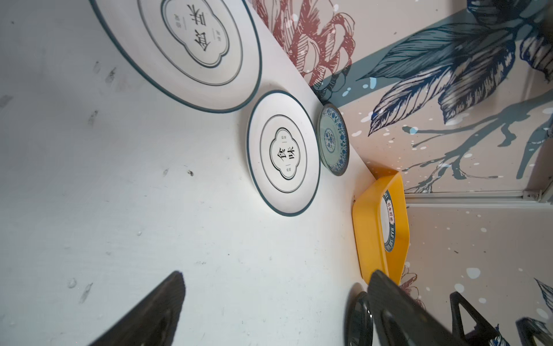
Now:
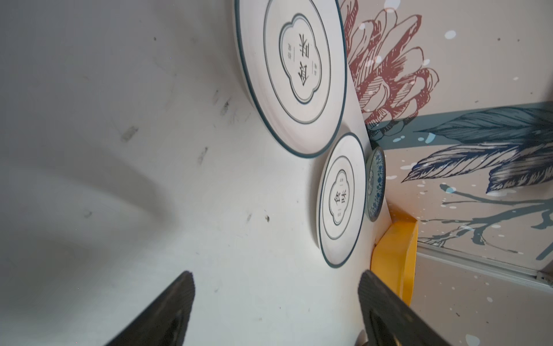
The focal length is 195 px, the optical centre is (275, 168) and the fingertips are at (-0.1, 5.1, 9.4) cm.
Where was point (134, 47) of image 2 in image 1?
out of view
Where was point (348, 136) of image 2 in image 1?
[276, 93]
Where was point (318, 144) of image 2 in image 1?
[234, 101]
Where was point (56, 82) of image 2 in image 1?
out of view
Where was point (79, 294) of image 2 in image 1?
out of view
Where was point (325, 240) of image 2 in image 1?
[272, 192]
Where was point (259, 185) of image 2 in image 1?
[172, 143]
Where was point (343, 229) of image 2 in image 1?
[299, 184]
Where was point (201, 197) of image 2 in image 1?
[100, 154]
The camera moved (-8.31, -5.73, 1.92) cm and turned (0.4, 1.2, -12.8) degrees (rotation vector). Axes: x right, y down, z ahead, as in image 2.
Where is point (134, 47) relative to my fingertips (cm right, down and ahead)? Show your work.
In image 1: out of view, so can't triangulate
Depth by eye ≈ 9.3 cm
Right of the camera ≈ -6.8 cm
Down from the camera ≈ -5.4 cm
From the fingertips = (right, down, depth) − fingertips = (-6.8, -5.4, 9.3) − (-0.1, 5.1, 9.4) = (-6.7, -10.5, -0.1) cm
If I closed now, would that point be between the fingertips? no
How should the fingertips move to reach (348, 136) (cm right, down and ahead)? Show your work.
In image 1: (276, 93)
Lens distortion: small
With the camera's turn undone = (276, 93) rotated by (-0.4, -1.2, 12.8) degrees = (288, 96)
Disparity in x = 288 − 348 = -60 px
Pixels from centre = 288 − 275 = 13 px
Depth = (focal length × move right − pixels from centre × move ahead) / disparity = (195 × (-8.31) − 13 × 1.92) / (-60) = (-1620.45 − 24.96) / (-60) = -1645.41 / (-60) = 27.4 cm
Right of the camera ≈ 10.3 cm
Down from the camera ≈ -4.2 cm
From the fingertips = (right, down, depth) − fingertips = (10.3, -4.2, 27.4) − (-0.1, 5.1, 9.4) = (10.4, -9.3, 18.0) cm
If I closed now, would that point be between the fingertips? no
